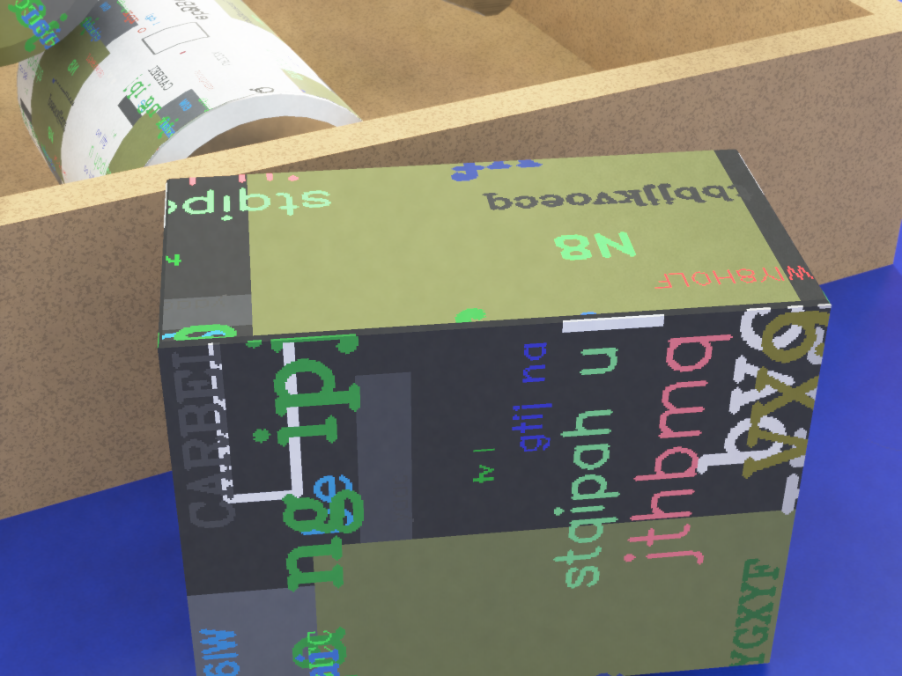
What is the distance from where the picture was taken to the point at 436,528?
0.945 feet

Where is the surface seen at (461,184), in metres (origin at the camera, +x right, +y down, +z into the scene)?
(0.002, -0.030, 0.305)

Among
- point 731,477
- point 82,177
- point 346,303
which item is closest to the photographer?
point 346,303

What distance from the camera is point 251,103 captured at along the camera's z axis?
36.5 centimetres

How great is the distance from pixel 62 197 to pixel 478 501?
11.5 centimetres

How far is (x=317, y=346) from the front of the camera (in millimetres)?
262

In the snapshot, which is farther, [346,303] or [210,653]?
[210,653]

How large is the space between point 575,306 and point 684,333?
0.065 ft

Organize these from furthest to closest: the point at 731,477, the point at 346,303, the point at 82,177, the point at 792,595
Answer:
the point at 82,177
the point at 792,595
the point at 731,477
the point at 346,303

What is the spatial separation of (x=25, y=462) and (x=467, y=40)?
0.937ft

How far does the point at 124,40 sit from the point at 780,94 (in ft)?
0.558

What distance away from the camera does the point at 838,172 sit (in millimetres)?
423

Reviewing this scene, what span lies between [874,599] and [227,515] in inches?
5.76

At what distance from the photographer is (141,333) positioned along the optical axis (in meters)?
0.348

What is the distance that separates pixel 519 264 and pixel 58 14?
174mm

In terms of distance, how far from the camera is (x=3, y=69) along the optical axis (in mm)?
554

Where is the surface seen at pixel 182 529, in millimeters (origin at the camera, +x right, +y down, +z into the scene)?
(-49, 35, 280)

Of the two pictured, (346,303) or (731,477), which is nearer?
(346,303)

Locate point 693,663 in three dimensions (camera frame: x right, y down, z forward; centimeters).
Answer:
(5.0, 6.7, 31.7)

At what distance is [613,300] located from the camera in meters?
0.270

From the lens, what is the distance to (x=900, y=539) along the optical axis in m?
0.353

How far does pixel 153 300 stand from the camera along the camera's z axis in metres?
0.345
